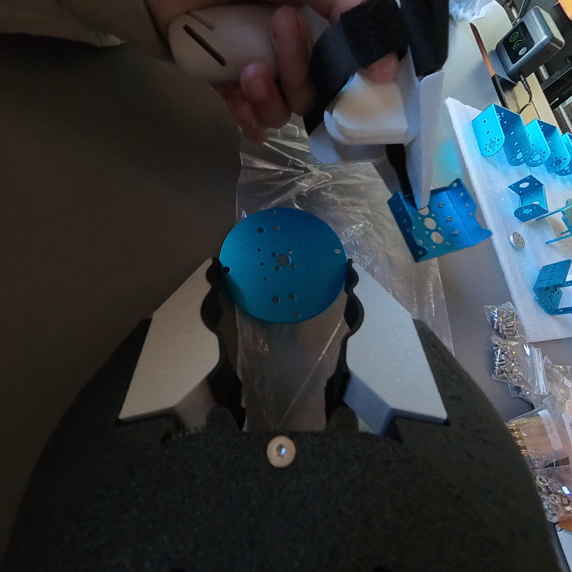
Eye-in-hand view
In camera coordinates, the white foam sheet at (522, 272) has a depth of 10.4 inches.
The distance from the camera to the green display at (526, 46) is 15.5 inches.
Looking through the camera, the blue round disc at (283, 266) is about 5.6 inches away.
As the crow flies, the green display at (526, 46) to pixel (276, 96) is 21.9 inches.
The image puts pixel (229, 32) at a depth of 4.7 inches.
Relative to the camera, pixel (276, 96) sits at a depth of 5.4 inches.
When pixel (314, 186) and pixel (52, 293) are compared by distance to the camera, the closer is pixel (52, 293).
